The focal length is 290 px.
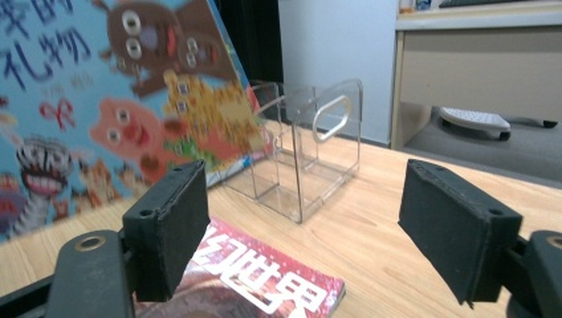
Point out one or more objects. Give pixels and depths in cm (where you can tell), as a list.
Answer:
- wooden table [398,224]
- magazine [265,284]: 23.1 cm
- clear acrylic holder [312,155]
- colourful picture book [113,100]: 20.7 cm

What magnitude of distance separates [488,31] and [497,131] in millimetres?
762

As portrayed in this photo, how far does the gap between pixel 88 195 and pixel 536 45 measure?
1.446m

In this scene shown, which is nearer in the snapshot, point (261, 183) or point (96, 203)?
point (96, 203)

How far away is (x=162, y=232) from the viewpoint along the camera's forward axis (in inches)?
2.61

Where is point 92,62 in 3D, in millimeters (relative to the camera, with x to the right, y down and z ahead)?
(-130, -66, 198)

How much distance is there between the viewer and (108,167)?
219 millimetres

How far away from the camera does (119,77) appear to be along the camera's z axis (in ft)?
0.668

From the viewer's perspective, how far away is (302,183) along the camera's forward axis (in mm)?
325

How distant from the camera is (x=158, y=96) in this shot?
212mm

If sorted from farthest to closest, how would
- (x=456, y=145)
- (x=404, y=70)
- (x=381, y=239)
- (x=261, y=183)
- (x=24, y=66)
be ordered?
1. (x=456, y=145)
2. (x=404, y=70)
3. (x=261, y=183)
4. (x=381, y=239)
5. (x=24, y=66)

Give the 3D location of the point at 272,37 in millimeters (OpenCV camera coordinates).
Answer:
(-44, -671, 1591)

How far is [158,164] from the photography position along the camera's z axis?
22.5cm

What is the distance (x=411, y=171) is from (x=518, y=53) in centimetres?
139.3

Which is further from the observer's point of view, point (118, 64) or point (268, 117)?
point (268, 117)

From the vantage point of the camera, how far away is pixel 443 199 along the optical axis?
0.257 feet

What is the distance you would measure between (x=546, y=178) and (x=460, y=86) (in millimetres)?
582

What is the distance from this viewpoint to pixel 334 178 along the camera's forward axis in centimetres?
38.8
